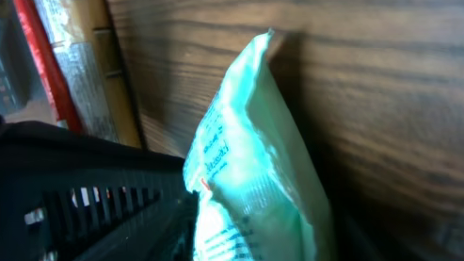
Fingertips to the packet at [264, 224], what's the distance? [mm] 17 mm in a straight line.
